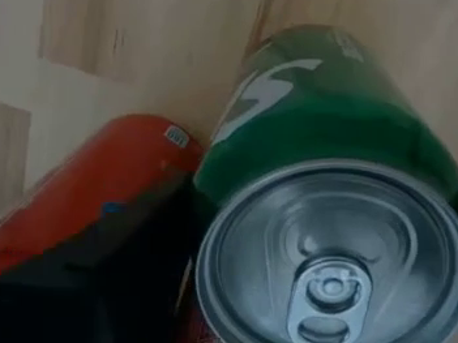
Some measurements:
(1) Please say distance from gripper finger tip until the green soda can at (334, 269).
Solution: Estimated at 3.2 centimetres.
